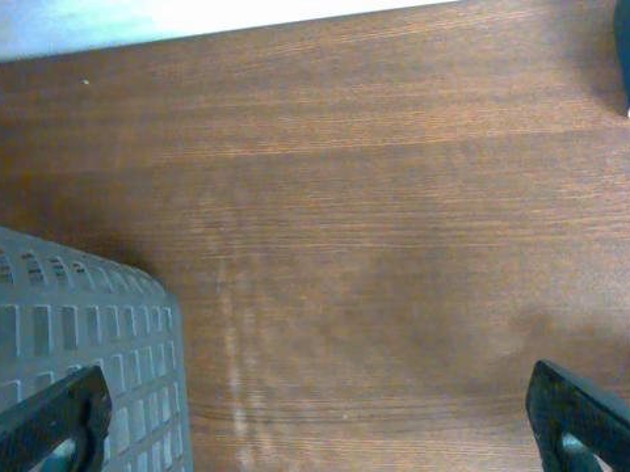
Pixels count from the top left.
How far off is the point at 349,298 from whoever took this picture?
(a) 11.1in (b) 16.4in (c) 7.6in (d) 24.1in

(b)

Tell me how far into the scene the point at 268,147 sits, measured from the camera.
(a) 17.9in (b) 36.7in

(a)

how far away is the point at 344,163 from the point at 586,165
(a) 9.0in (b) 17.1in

(a)

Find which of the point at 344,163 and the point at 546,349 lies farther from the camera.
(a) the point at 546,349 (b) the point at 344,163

(b)

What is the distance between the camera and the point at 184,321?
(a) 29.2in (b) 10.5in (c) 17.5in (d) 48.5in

(c)

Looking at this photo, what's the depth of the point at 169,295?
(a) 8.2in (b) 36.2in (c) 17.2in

(c)

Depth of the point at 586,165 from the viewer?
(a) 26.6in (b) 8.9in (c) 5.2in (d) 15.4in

(d)

